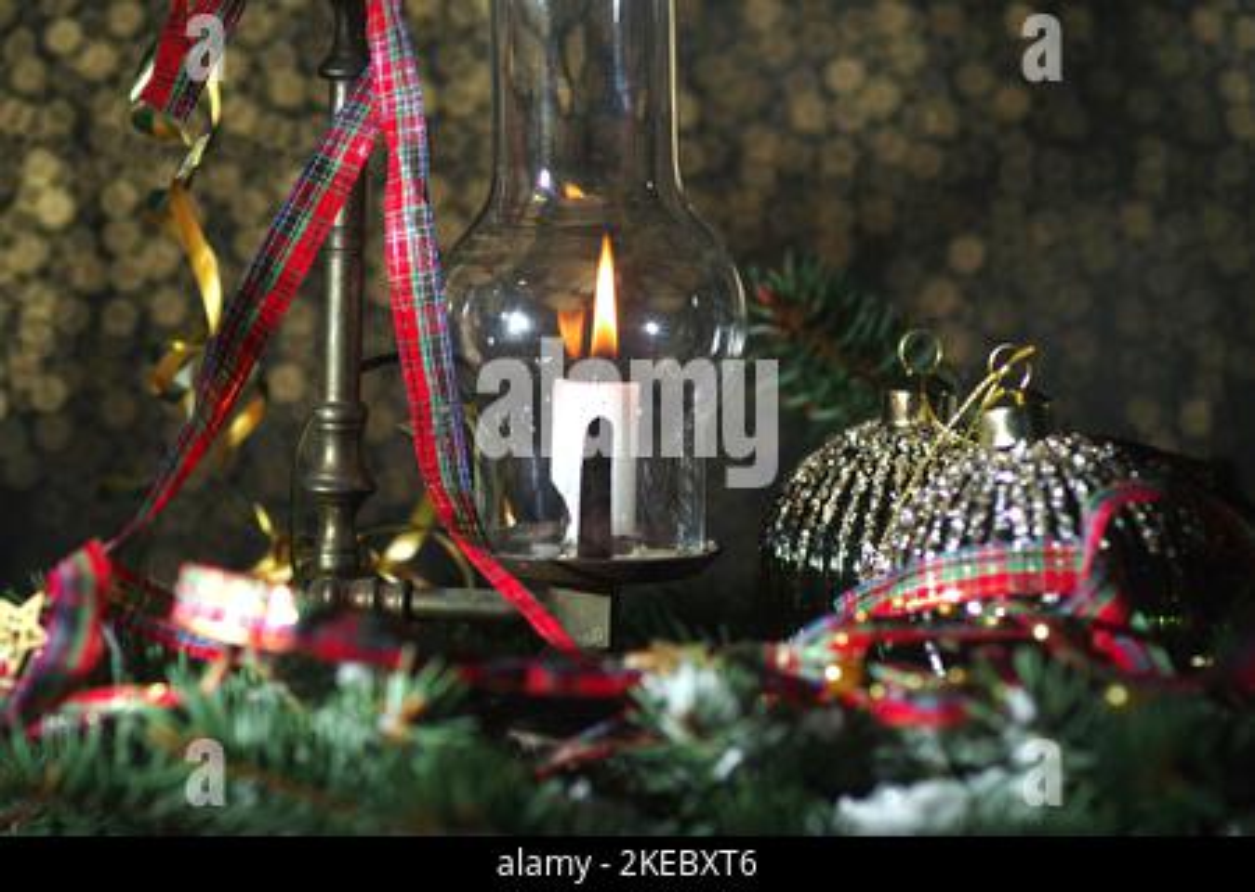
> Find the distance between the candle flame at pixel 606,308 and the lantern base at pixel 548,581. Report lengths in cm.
7.8 centimeters
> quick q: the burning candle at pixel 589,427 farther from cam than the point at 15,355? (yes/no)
no
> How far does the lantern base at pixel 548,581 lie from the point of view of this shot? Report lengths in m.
0.682 meters
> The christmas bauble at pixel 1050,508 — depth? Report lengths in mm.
680 millimeters
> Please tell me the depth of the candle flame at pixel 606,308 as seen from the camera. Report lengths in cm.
71.1 centimeters
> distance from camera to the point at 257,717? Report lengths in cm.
57.2 centimeters
